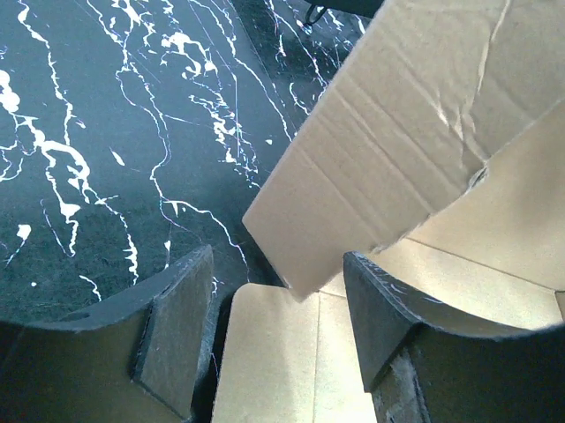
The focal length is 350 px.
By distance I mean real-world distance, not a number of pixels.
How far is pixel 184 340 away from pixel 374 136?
9.9 cm

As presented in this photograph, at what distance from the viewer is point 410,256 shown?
0.853 feet

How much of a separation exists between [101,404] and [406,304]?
0.234ft

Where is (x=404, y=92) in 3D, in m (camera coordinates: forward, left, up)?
(0.119, -0.042, 0.042)

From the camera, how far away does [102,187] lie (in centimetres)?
18.3

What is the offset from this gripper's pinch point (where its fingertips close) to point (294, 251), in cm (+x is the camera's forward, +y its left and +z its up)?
(2.8, -0.7, 0.0)

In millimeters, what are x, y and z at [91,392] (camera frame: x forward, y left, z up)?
(60, 34, -32)

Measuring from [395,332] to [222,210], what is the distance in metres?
0.143

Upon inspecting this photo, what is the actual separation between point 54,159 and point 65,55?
0.076 metres

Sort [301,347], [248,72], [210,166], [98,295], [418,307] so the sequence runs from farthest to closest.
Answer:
[248,72]
[210,166]
[301,347]
[98,295]
[418,307]

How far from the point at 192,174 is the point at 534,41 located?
0.171 metres

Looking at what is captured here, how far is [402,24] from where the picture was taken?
11.3 cm

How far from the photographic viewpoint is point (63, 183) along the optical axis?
0.174 metres

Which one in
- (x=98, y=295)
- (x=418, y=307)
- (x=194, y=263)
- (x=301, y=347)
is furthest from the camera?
(x=301, y=347)

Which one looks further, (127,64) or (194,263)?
(127,64)

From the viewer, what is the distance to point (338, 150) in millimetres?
142

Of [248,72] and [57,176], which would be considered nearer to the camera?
[57,176]

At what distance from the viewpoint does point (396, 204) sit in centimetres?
13.4

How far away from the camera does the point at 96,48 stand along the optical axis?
0.720ft

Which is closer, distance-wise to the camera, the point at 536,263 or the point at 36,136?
the point at 36,136

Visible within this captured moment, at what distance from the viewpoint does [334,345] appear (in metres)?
0.200

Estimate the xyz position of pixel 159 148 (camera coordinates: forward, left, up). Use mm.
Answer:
(207, 75, 40)

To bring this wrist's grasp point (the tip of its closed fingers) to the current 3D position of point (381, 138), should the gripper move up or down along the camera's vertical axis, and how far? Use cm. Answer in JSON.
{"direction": "up", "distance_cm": 4.8}

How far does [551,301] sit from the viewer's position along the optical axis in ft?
1.026

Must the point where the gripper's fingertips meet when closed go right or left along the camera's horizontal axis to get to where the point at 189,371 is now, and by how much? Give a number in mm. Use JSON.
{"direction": "left", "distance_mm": 30}

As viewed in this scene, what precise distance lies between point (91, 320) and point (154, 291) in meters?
0.023

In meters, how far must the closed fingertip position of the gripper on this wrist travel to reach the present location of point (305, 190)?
0.034
